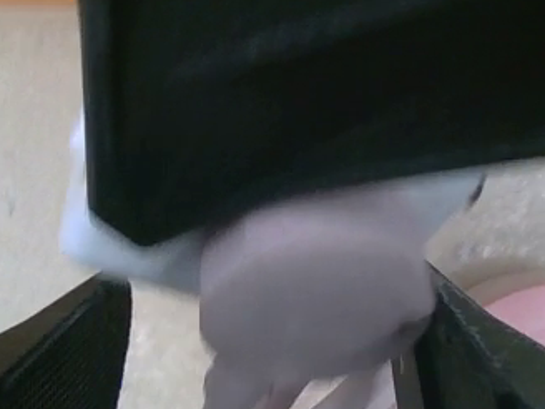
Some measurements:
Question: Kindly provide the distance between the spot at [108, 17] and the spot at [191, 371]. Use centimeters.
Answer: 18.6 cm.

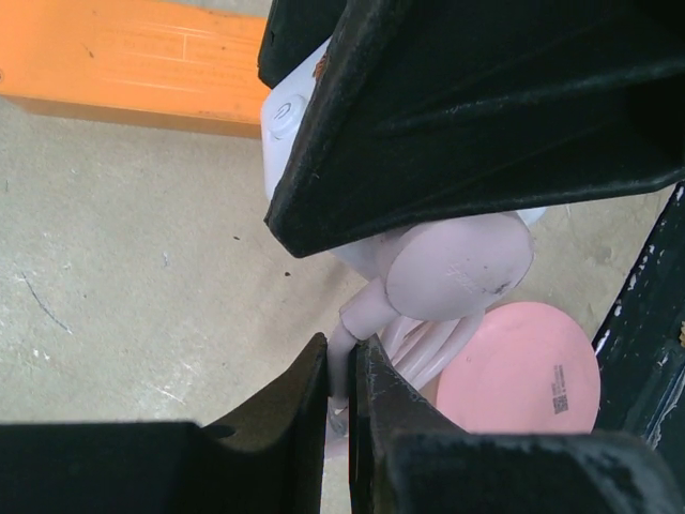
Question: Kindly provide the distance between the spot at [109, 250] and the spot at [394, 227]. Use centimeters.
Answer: 18.5 cm.

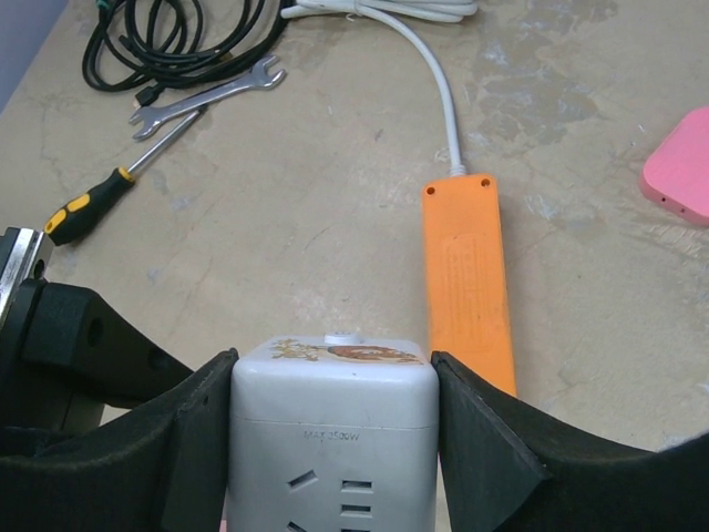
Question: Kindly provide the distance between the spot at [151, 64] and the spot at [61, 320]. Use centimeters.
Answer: 43.5 cm.

